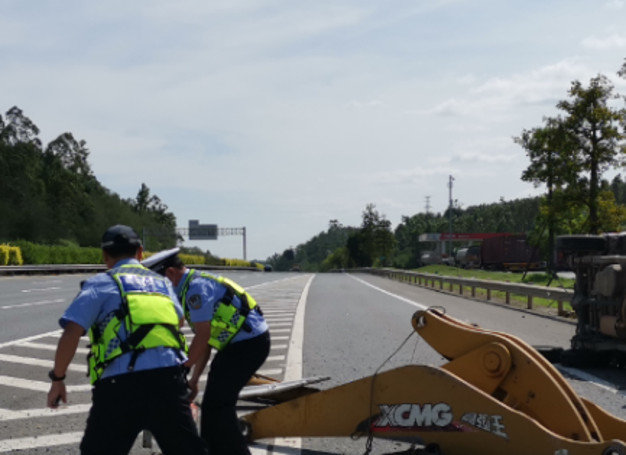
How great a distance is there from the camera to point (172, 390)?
4.59 m

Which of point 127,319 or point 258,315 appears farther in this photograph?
point 258,315

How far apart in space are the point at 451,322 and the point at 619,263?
4948 millimetres

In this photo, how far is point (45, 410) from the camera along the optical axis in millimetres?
8704

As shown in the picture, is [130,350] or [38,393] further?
[38,393]

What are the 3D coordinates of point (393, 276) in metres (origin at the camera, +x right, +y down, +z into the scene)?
(5.23, 3.19, 62.87)

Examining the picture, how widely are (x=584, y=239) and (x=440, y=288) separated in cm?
3110

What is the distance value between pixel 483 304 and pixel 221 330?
23.2 metres

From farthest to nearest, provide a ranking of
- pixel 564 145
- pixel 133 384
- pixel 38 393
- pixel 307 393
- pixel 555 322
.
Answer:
1. pixel 564 145
2. pixel 555 322
3. pixel 38 393
4. pixel 307 393
5. pixel 133 384

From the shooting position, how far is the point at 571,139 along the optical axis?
34.2 m

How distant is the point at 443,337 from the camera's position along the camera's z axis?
6.83 meters

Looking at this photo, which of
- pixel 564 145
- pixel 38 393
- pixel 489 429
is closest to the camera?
pixel 489 429

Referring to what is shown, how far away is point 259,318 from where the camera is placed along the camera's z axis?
6.48m

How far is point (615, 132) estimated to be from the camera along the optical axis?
3332 cm

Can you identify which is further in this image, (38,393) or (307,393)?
(38,393)

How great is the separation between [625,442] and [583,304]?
19.4 feet

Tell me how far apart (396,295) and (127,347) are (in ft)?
101

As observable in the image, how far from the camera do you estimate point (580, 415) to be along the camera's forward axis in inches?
242

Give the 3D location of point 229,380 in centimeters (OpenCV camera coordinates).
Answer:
(-53, 98, 626)

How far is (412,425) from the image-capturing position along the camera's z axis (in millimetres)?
6451

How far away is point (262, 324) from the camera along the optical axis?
21.5ft

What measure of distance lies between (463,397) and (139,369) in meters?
2.52

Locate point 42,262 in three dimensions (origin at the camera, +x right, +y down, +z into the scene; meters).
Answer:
(-20.13, 2.67, 74.63)
